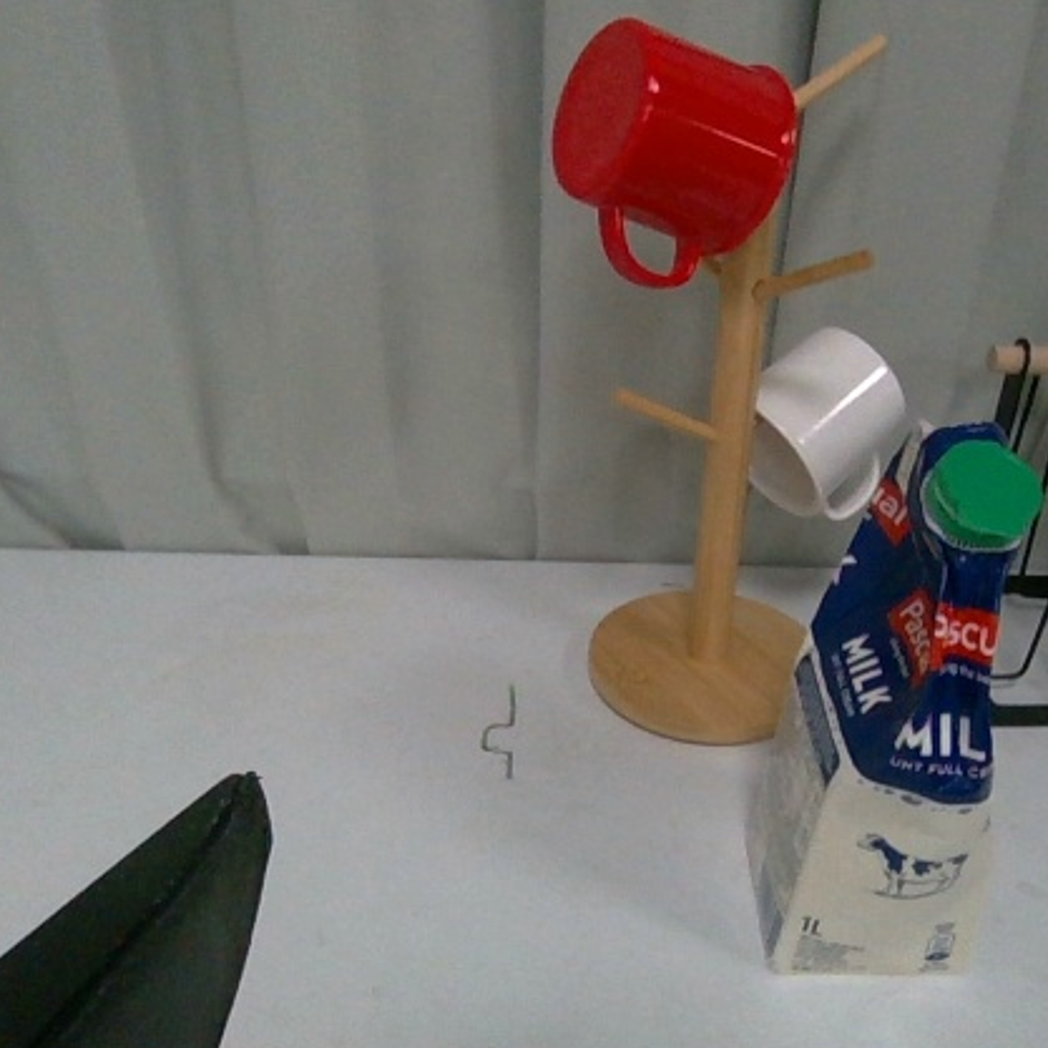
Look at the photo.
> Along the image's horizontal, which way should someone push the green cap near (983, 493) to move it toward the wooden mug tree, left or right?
Left
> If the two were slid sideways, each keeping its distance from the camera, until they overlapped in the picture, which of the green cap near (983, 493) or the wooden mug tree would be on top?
The green cap
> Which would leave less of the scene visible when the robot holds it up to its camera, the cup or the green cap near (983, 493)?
The cup
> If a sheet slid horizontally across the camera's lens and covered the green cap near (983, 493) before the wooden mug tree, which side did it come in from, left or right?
Right
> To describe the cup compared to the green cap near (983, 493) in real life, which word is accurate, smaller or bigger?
Bigger
